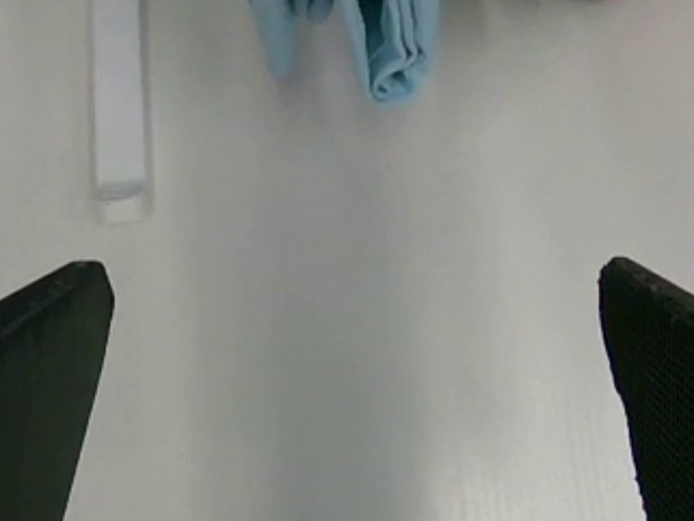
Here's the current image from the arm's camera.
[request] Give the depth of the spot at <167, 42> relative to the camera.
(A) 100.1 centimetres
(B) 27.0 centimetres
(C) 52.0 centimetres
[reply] C
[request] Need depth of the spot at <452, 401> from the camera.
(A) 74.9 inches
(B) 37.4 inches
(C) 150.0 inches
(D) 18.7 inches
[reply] D
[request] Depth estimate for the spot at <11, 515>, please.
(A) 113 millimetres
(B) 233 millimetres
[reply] A
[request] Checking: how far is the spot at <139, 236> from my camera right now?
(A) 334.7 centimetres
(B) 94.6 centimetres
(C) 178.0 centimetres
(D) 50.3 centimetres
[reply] D
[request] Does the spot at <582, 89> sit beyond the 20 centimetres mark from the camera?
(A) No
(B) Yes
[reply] B
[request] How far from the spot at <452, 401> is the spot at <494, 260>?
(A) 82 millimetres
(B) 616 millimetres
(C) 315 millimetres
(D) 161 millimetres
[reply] A
